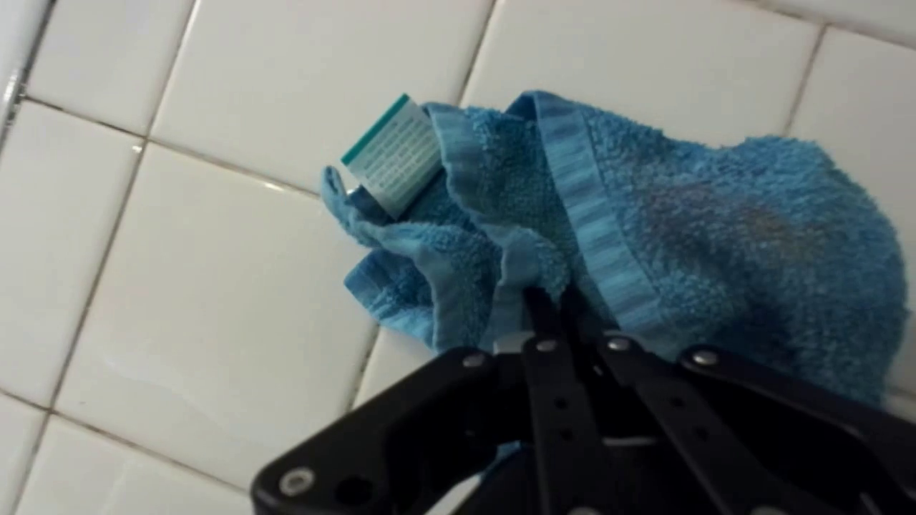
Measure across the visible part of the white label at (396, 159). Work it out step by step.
Real size ≈ 3.0 cm
Endpoints: (367, 190), (431, 123)
Apparent size = √((431 − 367)² + (190 − 123)²) = 93 px
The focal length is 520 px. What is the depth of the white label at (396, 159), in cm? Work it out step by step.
Distance = focal length × real size / apparent size = 520 × 3.0 / 93 = 16.8 cm
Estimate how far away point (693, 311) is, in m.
0.141
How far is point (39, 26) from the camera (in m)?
0.210
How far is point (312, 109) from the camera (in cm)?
19.6
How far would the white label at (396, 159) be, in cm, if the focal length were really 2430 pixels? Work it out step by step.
Distance = focal length × real size / apparent size = 2430 × 3.0 / 93 = 78.4 cm
